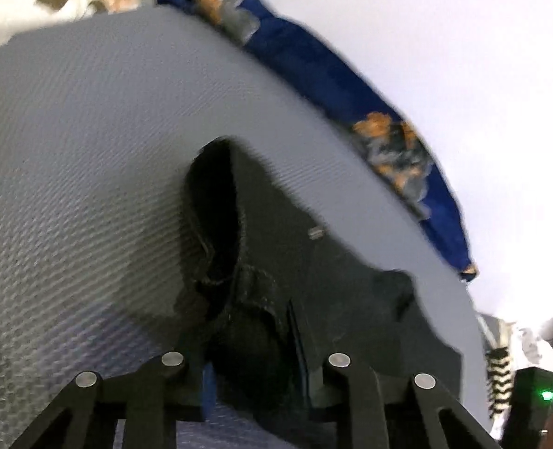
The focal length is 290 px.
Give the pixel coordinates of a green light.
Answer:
(549,394)

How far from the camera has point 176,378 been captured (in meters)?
0.07

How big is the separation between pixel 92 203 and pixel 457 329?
2.360 feet

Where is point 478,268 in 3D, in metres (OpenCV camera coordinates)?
(0.684, 0.144, 0.784)

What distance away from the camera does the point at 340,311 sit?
255 mm

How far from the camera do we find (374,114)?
489 mm

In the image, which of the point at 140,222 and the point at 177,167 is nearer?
the point at 140,222

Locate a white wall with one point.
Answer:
(440, 8)

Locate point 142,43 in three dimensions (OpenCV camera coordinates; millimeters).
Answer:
(-167, -237, 287)

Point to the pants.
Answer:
(253, 269)

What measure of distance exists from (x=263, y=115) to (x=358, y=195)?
0.650 ft

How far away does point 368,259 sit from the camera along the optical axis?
38.2 cm

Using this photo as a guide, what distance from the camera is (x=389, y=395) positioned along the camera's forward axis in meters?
0.07

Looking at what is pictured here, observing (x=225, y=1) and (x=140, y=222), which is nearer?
(x=140, y=222)

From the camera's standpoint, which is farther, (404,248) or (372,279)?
(404,248)

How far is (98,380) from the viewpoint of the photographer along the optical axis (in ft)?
0.20

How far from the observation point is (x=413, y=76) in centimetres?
49.7

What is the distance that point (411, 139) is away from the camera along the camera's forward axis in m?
0.52

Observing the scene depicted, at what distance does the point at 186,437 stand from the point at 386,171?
556 millimetres

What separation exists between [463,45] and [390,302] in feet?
1.77
